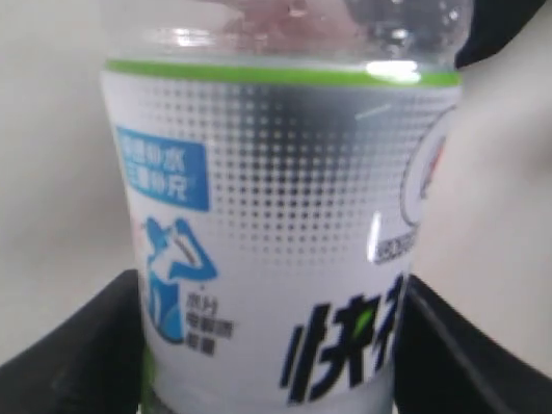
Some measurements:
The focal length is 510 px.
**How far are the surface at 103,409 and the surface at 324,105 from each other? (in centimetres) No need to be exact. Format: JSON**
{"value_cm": 6}

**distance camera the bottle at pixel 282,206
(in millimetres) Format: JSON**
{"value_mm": 77}

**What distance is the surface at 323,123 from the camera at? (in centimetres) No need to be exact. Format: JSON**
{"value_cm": 7}

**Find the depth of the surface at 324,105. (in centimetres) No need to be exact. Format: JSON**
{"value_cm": 7}

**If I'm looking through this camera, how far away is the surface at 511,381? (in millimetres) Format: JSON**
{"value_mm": 78}

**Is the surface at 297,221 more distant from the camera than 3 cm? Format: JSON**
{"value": true}

